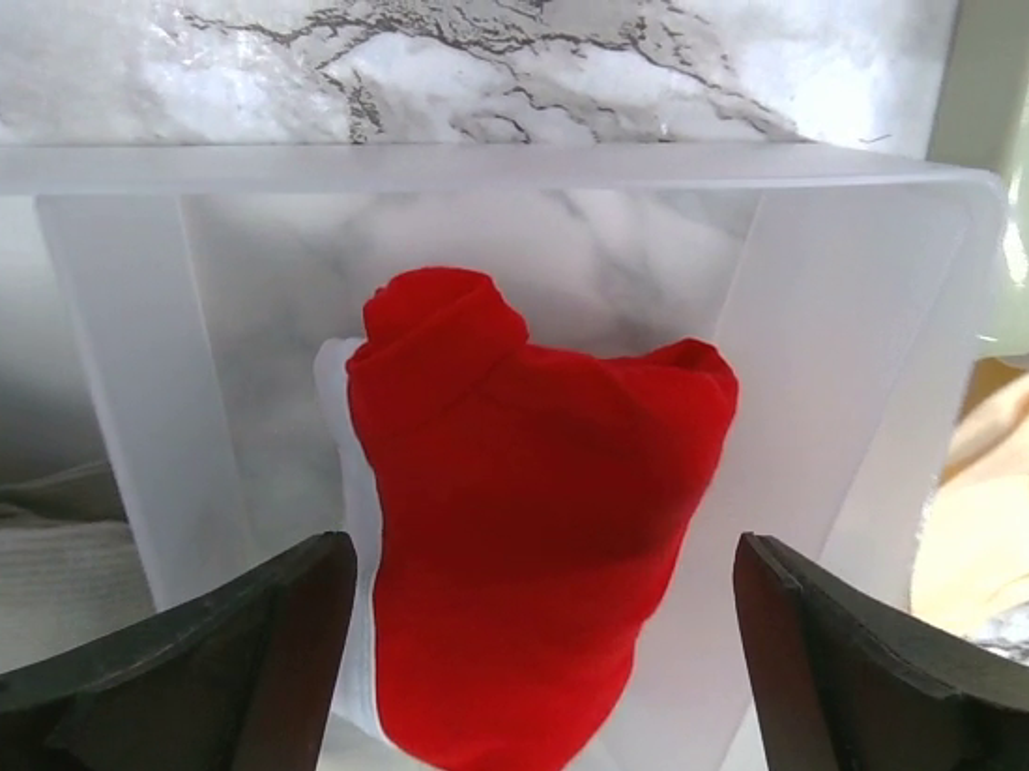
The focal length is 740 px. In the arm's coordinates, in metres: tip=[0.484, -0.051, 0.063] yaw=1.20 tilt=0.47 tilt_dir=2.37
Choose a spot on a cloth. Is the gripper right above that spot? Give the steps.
Cloth: at (543, 476)
Where the gripper would land: (543, 551)
Offset right in the image: about 0.000 m
Offset up in the image: about 0.020 m
Image right, in the arm's axes = (cos(yaw), sin(yaw)) = (cos(1.20), sin(1.20)) = (0.362, 0.932)
Image up, in the arm's axes = (-sin(yaw), cos(yaw)) = (-0.932, 0.362)
Move = offset right * image right + offset up * image up = 0.000 * (0.362, 0.932) + 0.020 * (-0.932, 0.362) = (-0.019, 0.007) m
Goal = tip + move = (0.484, -0.051) + (-0.019, 0.007) = (0.465, -0.044) m
Length of the move = sqrt((-0.019)^2 + 0.007^2) = 0.02025 m
Lined up (within 0.02 m)? 0.02025 >= 0.02, so no
